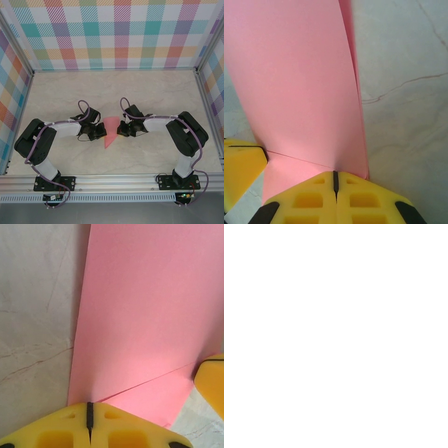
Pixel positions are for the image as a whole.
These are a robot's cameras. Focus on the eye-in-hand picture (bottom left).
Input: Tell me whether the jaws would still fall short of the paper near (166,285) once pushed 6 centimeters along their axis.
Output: No
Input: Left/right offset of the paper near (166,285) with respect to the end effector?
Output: Probably 1.2 inches to the right.
